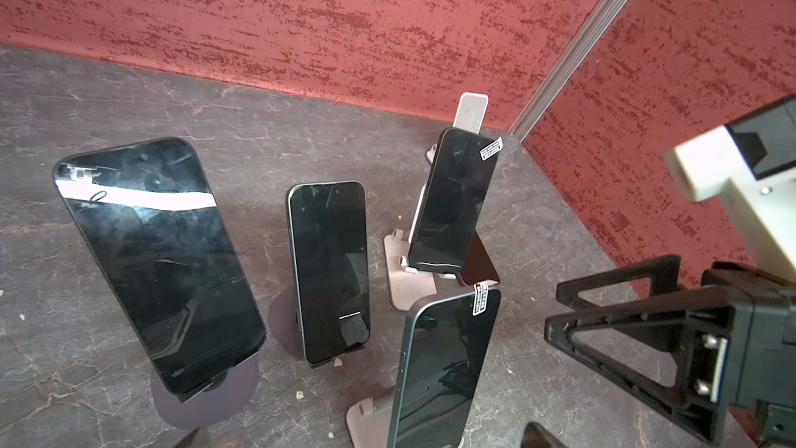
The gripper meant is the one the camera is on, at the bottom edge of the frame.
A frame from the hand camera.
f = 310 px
The round stand at (205, 402) is positioned to the gripper's left.
Looking down the gripper's axis, the fingertips are behind the round stand at (205, 402) by 12 cm.
